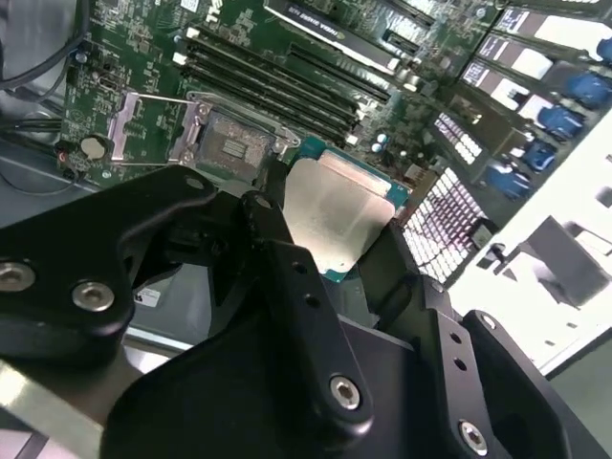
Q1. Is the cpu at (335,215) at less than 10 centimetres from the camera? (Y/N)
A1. N

